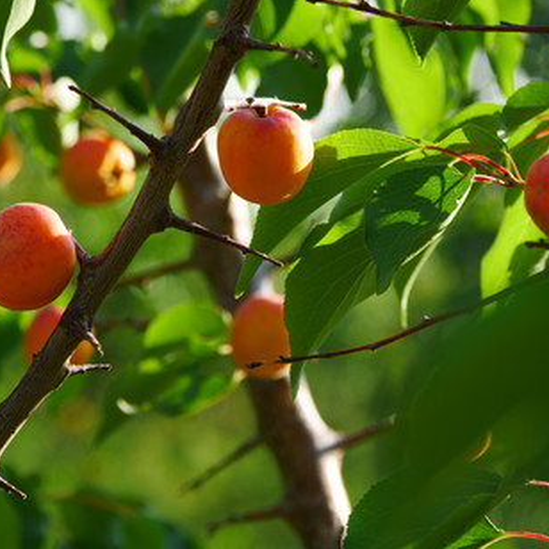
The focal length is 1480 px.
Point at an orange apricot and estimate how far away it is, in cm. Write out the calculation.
Pixel: (24, 257)
Edge pixels: (6, 307), (43, 205)
Apparent span = √((43 - 6)² + (307 - 205)²) = 109 px
Actual span ≈ 4.1 cm
Depth = focal length × actual span / apparent span = 1480 × 4.1 / 109 = 55.7 cm
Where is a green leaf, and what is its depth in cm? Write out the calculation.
Pixel: (325, 184)
Edge pixels: (237, 282), (387, 132)
Apparent span = √((387 - 237)² + (282 - 132)²) = 212 px
Actual span ≈ 8.5 cm
Depth = focal length × actual span / apparent span = 1480 × 8.5 / 212 = 59.3 cm
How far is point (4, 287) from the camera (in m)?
0.571
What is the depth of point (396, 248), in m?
0.535
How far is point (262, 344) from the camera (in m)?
0.775
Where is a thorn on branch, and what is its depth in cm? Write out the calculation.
Pixel: (213, 236)
Edge pixels: (164, 218), (282, 264)
Apparent span = √((282 - 164)² + (264 - 218)²) = 127 px
Actual span ≈ 4.5 cm
Depth = focal length × actual span / apparent span = 1480 × 4.5 / 127 = 52.4 cm
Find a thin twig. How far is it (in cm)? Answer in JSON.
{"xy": [421, 323], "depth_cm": 56.2}
